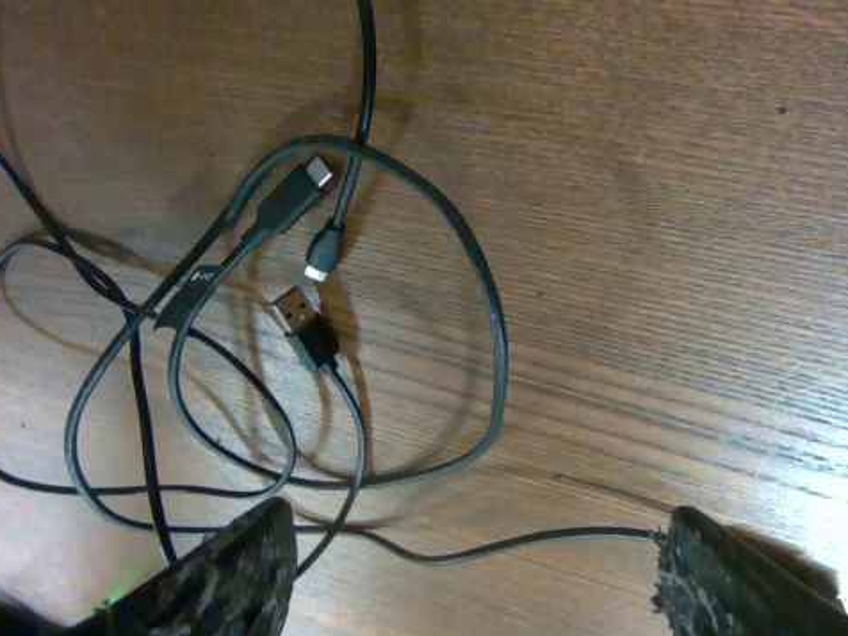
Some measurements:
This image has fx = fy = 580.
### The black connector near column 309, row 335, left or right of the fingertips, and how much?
7 centimeters left

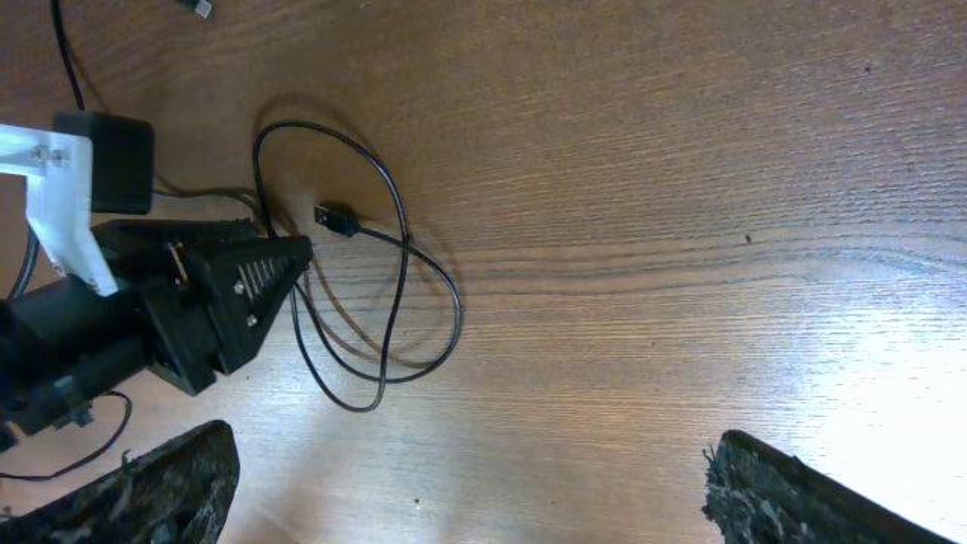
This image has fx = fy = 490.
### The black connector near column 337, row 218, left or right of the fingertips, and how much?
9 centimeters left

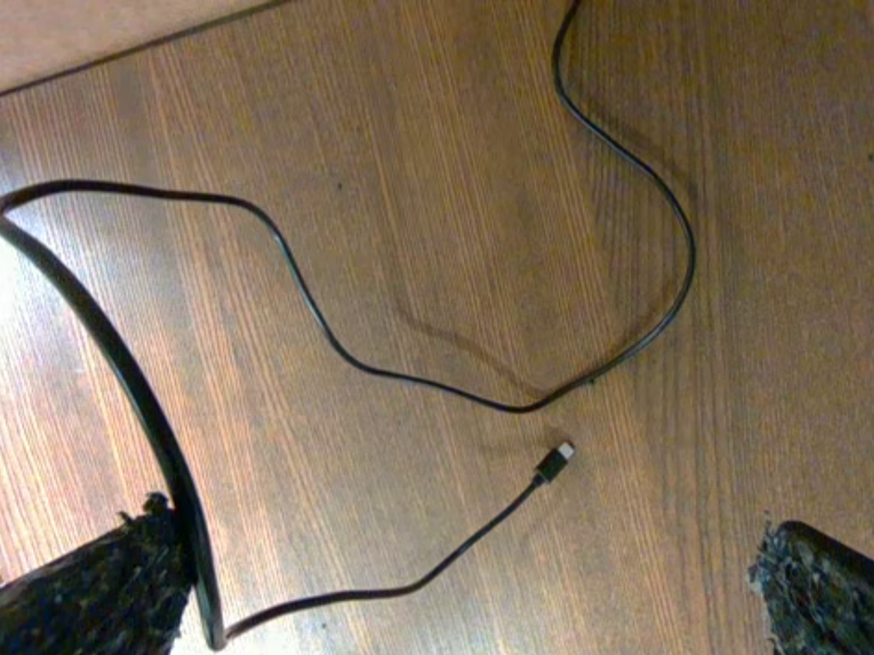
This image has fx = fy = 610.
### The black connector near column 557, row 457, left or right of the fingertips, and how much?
3 centimeters right

